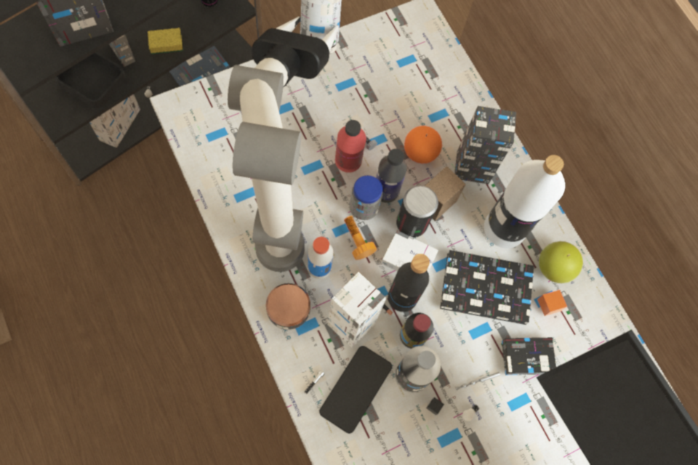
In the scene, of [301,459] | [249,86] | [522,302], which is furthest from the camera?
[301,459]

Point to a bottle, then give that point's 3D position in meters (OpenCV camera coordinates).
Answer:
[350,147], at (0.002, -0.167, 1.402)

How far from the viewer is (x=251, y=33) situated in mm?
2615

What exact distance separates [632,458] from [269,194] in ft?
2.170

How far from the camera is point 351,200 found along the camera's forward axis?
4.663 feet

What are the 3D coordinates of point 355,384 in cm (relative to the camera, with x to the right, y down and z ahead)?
(1.2, 28.6, 134.7)

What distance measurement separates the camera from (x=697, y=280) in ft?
4.710

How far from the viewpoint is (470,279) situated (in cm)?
141.8

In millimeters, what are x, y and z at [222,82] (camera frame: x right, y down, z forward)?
(-276, -326, 1560)

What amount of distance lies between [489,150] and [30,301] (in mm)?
1568

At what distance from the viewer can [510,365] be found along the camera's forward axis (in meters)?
1.359

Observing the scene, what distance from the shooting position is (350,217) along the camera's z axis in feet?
4.709

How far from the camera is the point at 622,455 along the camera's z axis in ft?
3.553

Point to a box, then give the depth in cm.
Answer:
(355,309), 120.1 cm

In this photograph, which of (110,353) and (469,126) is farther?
(110,353)

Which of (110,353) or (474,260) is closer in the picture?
(474,260)

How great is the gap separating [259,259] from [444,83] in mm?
578

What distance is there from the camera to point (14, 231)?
2.305 m

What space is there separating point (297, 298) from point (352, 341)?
5.26 inches
